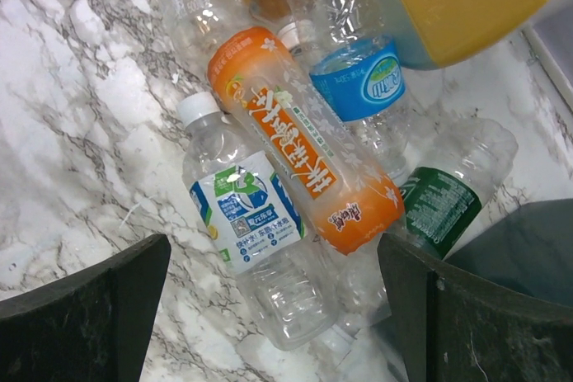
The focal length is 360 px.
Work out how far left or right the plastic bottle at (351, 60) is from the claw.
Something like 5.1 centimeters right.
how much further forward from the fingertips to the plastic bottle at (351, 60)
Roughly 14.2 centimeters ahead of the tips.
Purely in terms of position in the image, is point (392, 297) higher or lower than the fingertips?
Point (392, 297) is lower in the image.
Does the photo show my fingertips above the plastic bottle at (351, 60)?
No.
